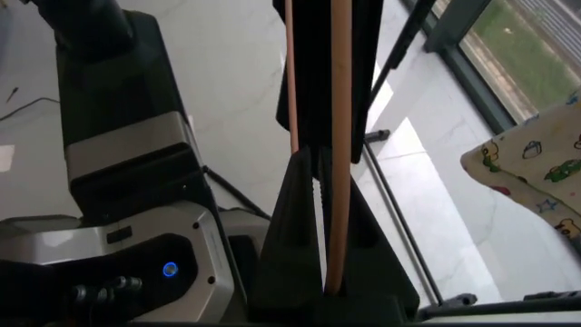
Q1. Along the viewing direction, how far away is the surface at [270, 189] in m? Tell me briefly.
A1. Depth: 1.23 metres.

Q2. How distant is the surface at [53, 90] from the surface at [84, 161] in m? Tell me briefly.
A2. Around 1.29 metres.

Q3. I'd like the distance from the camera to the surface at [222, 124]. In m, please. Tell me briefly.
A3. Around 1.34 metres.

